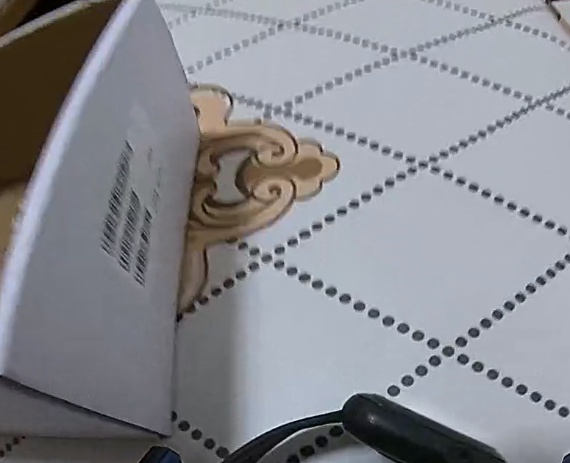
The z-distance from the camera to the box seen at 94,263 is 9.4 centimetres.
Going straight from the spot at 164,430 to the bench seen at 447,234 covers 10.3 centimetres.
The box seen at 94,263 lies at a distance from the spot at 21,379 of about 3.4 centimetres.
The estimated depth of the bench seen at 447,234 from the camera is 13.6 centimetres.
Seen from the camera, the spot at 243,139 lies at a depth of 17.4 centimetres.
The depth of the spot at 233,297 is 13.9 centimetres.
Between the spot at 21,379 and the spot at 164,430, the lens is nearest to the spot at 21,379.
